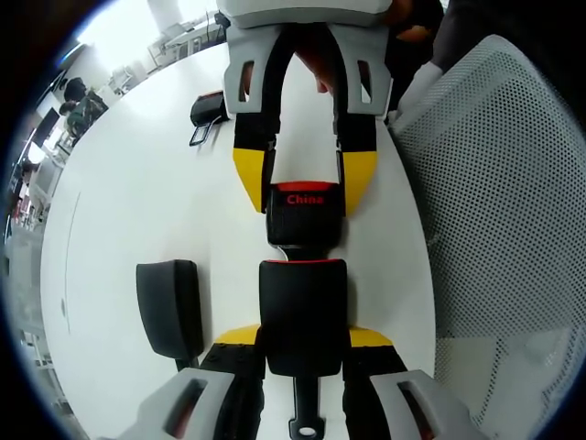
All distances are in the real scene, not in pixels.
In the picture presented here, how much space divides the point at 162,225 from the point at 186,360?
0.121 m

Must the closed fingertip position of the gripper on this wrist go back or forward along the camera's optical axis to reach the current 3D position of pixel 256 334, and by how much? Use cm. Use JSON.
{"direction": "back", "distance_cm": 2.8}

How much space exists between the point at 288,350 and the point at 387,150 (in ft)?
0.594

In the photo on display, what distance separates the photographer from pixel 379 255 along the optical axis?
0.447ft

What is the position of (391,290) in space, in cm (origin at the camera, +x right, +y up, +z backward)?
(6.7, -4.3, -12.9)

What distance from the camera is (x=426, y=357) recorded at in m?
0.111

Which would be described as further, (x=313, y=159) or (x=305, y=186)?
(x=313, y=159)

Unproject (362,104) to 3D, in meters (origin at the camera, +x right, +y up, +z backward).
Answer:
(0.034, 0.070, -0.086)

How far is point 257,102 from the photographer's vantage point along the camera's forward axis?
0.091m

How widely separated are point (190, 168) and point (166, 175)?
0.113 ft

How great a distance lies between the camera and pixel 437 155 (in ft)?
0.449

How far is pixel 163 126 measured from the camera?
0.191 m

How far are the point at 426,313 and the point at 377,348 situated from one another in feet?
0.270

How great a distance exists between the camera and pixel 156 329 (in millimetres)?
101

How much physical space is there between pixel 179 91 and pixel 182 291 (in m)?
0.327

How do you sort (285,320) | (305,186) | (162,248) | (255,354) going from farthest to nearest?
1. (162,248)
2. (305,186)
3. (285,320)
4. (255,354)

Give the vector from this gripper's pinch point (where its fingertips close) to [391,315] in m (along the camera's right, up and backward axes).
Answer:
(0.064, -0.004, -0.008)

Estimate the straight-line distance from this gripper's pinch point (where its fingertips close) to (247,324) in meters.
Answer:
0.044

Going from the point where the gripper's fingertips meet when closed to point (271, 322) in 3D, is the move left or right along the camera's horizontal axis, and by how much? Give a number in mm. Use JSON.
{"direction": "left", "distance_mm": 19}

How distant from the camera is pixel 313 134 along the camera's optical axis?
0.167 m

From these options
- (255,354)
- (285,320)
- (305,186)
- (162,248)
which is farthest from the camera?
(162,248)

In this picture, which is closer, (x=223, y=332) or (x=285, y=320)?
(x=285, y=320)

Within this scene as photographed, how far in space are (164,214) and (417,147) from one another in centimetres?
25.7

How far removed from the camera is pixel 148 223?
0.501 feet

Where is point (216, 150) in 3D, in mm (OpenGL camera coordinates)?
(-84, 81, -169)

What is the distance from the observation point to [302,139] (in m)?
0.166
